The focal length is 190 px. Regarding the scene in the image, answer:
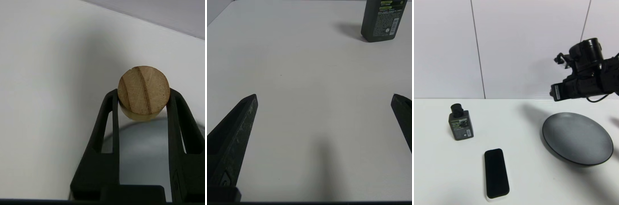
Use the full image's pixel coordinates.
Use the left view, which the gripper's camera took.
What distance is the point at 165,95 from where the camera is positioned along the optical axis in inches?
4.77

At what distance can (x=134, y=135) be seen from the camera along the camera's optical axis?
0.247 m

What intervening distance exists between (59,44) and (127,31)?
0.111 metres

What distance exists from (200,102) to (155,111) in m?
0.178

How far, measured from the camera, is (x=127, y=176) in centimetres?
23.8

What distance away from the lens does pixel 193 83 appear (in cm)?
26.7

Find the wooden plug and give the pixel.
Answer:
[143, 92]

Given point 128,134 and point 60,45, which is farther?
point 60,45

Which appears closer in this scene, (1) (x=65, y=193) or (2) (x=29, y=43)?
(1) (x=65, y=193)

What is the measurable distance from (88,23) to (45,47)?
0.264ft

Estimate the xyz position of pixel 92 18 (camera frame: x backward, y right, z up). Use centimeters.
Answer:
(-31.6, -1.6, 14.1)

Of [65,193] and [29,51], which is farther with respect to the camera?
[29,51]

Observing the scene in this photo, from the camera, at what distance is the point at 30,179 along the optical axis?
263 millimetres

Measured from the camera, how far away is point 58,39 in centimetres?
31.3

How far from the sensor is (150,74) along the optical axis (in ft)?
0.418

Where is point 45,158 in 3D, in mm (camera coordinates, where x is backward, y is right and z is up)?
(-268, -78, -78)

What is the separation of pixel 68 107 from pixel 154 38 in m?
0.174

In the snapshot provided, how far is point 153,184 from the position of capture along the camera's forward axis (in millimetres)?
233
